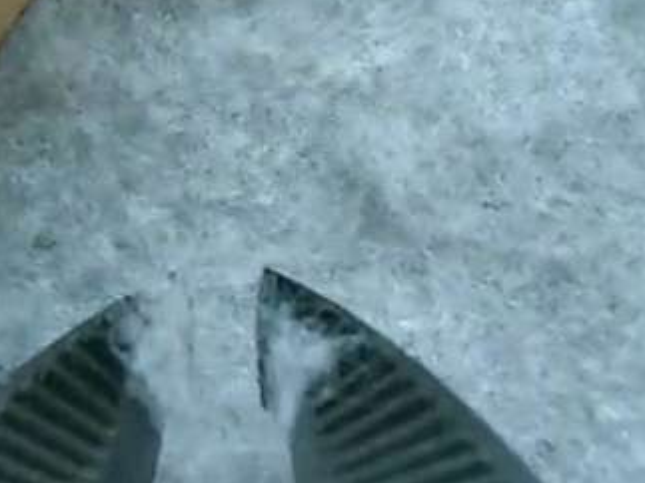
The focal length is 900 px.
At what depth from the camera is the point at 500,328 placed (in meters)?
0.14

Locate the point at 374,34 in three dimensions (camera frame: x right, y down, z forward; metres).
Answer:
(0.009, -0.034, 0.148)

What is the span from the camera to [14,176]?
0.15 metres

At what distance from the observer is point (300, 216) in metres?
0.15

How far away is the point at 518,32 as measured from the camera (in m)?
0.15

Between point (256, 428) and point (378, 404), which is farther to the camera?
point (256, 428)

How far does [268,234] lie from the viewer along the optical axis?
5.72 inches

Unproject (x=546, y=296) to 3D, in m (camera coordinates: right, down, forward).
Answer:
(0.034, 0.008, 0.145)

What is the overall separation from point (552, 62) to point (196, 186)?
0.06m

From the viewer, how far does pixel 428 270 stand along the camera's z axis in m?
0.14

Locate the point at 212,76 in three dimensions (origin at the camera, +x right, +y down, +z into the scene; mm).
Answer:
(-18, -27, 147)

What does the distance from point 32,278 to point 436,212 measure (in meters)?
0.07

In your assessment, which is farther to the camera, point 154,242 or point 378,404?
point 154,242

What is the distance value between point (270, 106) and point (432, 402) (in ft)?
0.21

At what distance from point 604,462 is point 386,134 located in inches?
2.30

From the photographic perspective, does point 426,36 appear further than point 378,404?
Yes

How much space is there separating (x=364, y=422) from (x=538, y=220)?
57mm

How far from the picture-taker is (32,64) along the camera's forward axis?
0.15 meters

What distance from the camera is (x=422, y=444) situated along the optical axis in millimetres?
98

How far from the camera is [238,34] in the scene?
148 millimetres

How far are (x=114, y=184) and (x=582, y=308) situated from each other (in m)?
0.08
